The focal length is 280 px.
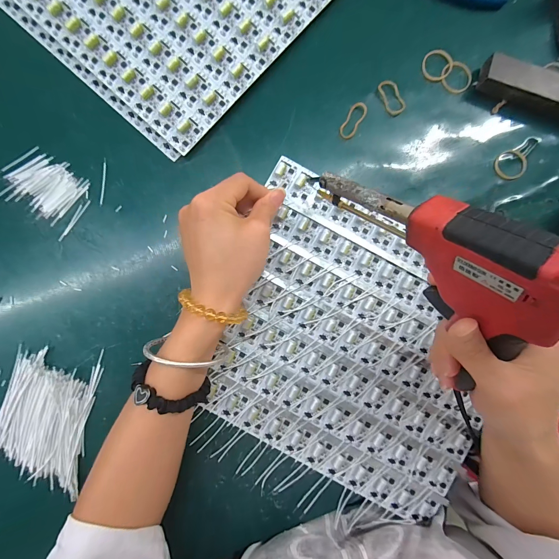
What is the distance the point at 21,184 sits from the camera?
0.265m

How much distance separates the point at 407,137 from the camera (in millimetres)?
280

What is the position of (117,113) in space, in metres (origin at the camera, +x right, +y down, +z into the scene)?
(-0.156, -0.160, 0.272)

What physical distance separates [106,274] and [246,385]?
168 millimetres

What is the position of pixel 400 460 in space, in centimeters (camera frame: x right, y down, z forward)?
(11.3, 16.9, 26.3)

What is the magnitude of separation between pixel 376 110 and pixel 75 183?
299 mm

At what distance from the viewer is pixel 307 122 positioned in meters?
0.280

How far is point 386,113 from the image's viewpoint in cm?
28.0

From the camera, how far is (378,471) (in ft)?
0.864

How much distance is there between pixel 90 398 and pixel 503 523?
40.0 centimetres

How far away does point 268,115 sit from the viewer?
11.01 inches

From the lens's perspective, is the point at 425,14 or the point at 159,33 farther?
the point at 425,14

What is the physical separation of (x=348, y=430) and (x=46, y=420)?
0.904 feet

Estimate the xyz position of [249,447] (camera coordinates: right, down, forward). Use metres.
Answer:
(-0.028, 0.158, 0.267)

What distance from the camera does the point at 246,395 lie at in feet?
0.871

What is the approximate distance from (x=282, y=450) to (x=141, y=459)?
0.397ft

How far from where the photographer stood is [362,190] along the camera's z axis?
7.82 inches

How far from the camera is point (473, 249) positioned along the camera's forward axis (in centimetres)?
14.1

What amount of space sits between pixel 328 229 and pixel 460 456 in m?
0.249
